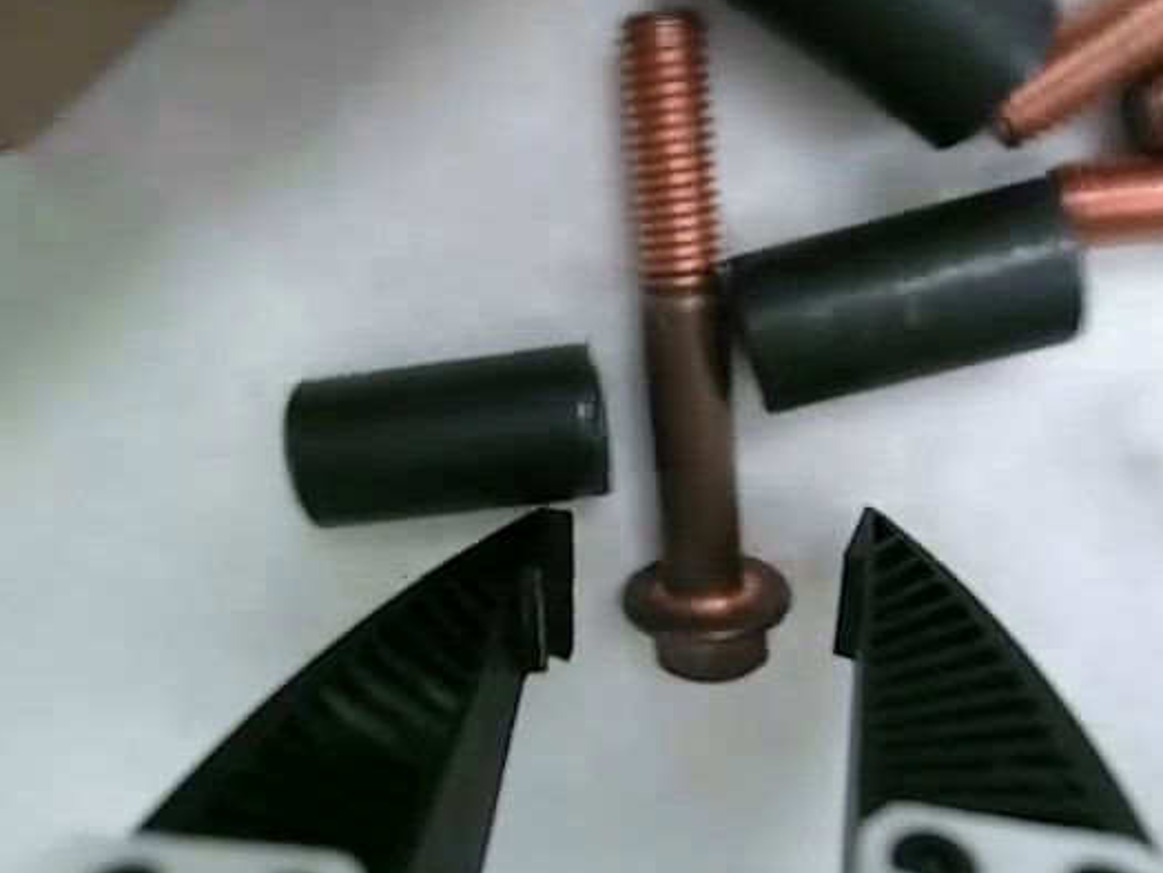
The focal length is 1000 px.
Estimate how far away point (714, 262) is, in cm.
11.6
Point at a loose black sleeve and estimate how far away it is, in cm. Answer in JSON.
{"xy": [448, 437], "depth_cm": 11.5}
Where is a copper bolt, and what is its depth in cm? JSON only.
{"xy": [676, 346], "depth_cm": 11.6}
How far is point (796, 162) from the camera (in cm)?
11.6
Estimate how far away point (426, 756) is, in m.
0.09
